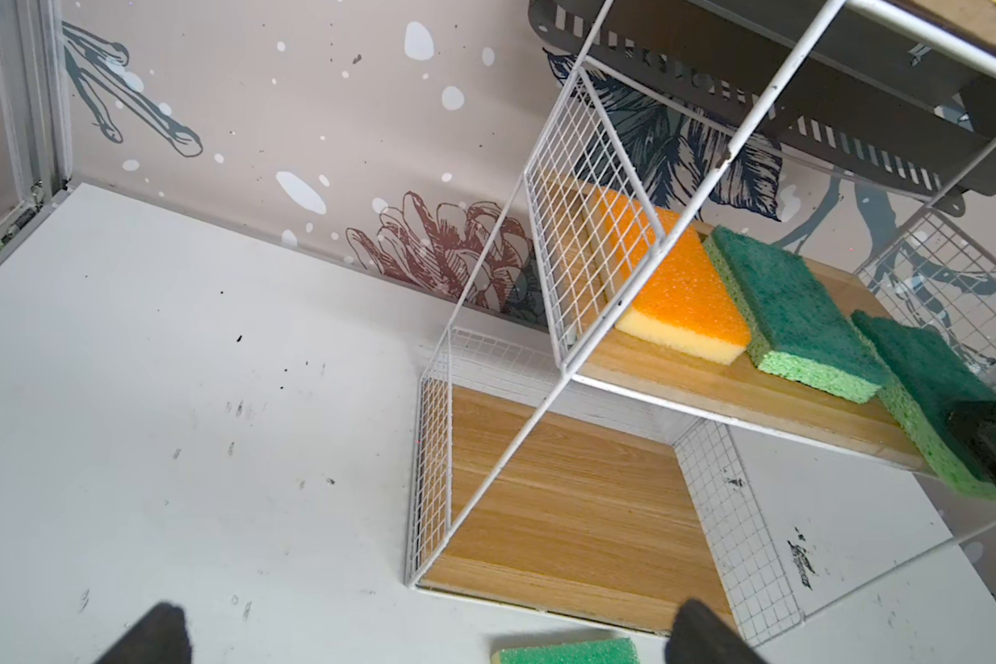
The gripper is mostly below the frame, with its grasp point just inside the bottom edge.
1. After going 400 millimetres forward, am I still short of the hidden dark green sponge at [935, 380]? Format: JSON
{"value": false}
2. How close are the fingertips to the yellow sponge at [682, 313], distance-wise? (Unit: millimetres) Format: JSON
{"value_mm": 241}
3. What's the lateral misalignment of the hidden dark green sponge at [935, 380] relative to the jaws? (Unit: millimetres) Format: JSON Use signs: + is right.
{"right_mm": 307}
